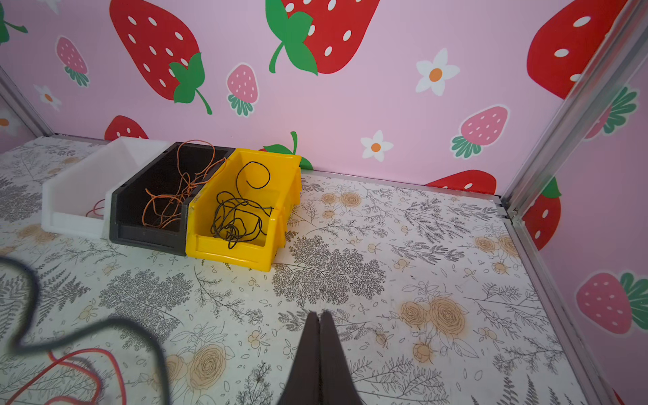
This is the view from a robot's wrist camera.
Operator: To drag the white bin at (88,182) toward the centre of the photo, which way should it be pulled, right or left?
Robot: right
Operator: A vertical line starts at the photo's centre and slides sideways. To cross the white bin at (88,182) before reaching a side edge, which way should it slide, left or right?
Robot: left
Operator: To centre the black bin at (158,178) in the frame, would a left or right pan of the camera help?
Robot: left
